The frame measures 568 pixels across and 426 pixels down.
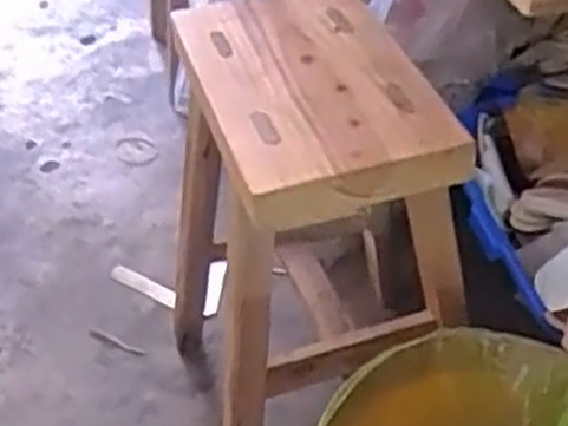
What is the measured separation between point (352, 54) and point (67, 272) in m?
0.65

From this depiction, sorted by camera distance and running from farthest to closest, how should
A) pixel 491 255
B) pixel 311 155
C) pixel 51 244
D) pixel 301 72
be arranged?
pixel 51 244 > pixel 491 255 > pixel 301 72 > pixel 311 155

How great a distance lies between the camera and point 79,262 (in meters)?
1.36

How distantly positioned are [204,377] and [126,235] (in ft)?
1.04

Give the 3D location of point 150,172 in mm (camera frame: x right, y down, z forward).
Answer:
(-213, -64, 1505)

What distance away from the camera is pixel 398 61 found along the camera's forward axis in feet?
2.77

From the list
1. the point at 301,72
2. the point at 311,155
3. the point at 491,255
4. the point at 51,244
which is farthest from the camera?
the point at 51,244

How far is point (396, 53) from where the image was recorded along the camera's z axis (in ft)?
2.82

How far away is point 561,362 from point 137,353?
0.60 meters

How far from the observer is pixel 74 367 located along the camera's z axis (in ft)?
3.92

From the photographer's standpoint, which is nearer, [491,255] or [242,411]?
[242,411]

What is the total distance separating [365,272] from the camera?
3.974 feet

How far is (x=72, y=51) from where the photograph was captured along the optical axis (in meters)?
1.84

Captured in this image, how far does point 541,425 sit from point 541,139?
0.58 m

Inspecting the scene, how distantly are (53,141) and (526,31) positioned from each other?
79.7cm

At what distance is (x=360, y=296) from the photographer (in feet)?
4.06

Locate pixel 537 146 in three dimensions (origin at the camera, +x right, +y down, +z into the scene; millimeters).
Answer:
(346, -90, 1265)

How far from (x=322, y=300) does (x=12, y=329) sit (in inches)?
18.53

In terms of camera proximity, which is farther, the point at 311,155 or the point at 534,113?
the point at 534,113

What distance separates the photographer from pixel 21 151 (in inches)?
62.86

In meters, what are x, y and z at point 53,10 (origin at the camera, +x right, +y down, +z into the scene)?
(-0.484, -0.427, 1.993)

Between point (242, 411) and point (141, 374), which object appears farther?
point (141, 374)

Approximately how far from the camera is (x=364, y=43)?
885 millimetres
